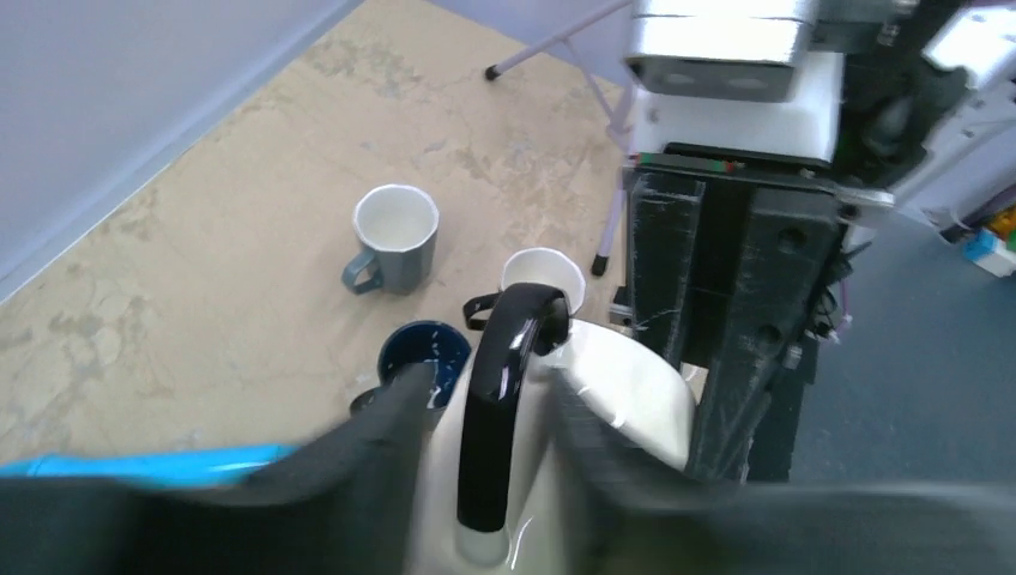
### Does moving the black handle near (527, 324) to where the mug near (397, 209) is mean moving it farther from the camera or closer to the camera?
farther

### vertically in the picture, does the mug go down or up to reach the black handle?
down

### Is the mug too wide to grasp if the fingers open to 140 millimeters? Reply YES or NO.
NO

